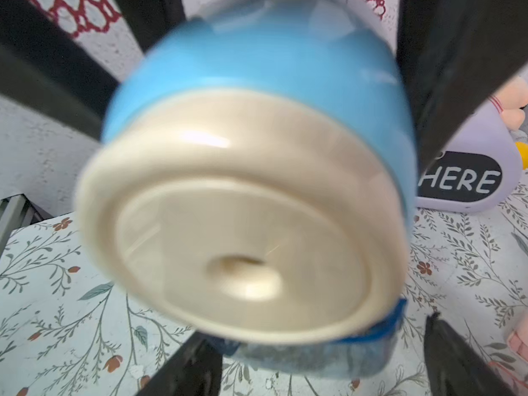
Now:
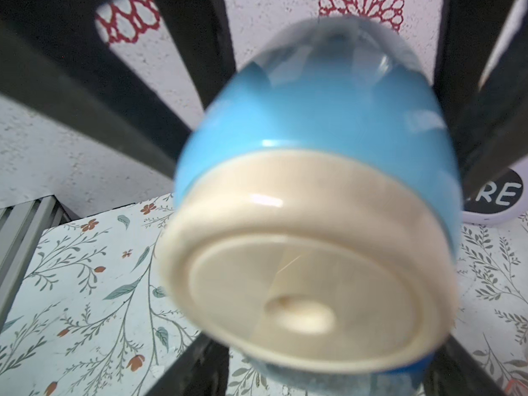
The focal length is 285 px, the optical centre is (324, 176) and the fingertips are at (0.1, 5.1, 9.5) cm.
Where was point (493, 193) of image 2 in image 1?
[474, 182]
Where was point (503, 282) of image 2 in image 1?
[483, 268]
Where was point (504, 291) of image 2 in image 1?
[485, 277]
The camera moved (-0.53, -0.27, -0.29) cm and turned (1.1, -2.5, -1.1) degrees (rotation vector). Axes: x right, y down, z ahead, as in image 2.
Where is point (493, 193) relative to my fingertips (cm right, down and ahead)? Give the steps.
Same point in image 1: (474, 182)
Lens distortion: small
Corrected for the turn = (474, 182) rotated by (-1.1, 2.5, 1.1) degrees = (490, 191)
Disparity in x = 490 − 493 = -3 px, too small to triangulate
Depth by eye ≈ 29.4 cm
Right of the camera = (x − centre x) × depth / focal length = (493 − 324) × 29.4 / 285 = 17.4 cm
Down from the camera = (y − centre y) × depth / focal length = (193 − 176) × 29.4 / 285 = 1.8 cm
From the fingertips = (right, down, depth) − fingertips = (17.4, 1.8, 29.4) − (0.1, 5.1, 9.5) = (17.3, -3.3, 19.9) cm
Between the fingers? no
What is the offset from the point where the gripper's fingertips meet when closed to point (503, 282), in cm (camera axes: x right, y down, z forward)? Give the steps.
Same point in image 1: (483, 268)
Lens distortion: small
Corrected for the turn = (483, 268) rotated by (-1.1, 2.5, 1.1) degrees = (499, 280)
Disparity in x = 499 − 503 = -4 px, too small to triangulate
Depth by eye ≈ 27.0 cm
Right of the camera ≈ 17.0 cm
Down from the camera ≈ 9.4 cm
From the fingertips = (right, down, depth) − fingertips = (17.0, 9.4, 27.0) − (0.1, 5.1, 9.5) = (16.9, 4.3, 17.5) cm
Between the fingers? no
